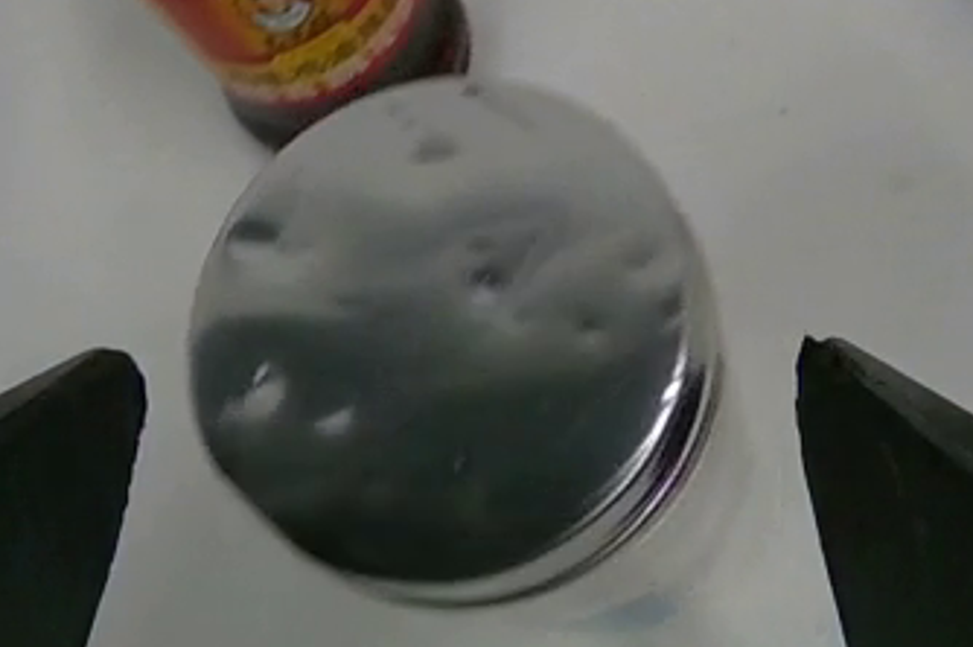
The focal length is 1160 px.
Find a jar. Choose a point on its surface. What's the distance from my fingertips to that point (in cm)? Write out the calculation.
Where the fingertips would meet: pixel (466, 370), depth ≈ 14.9 cm
Jar: pixel (458, 333), depth ≈ 12.1 cm
Forward = object depth − fingertip depth = 12.1 − 14.9 = -2.8 cm
Right of the fingertips ≈ 0.0 cm
Down from the fingertips ≈ -0.7 cm
Straight-line distance = √(forward² + right² + down²) = √((-2.8)² + 0.0² + (-0.7)²) = 2.9 cm
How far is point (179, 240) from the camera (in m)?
0.308
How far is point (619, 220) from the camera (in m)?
0.121
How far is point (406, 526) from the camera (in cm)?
11.6
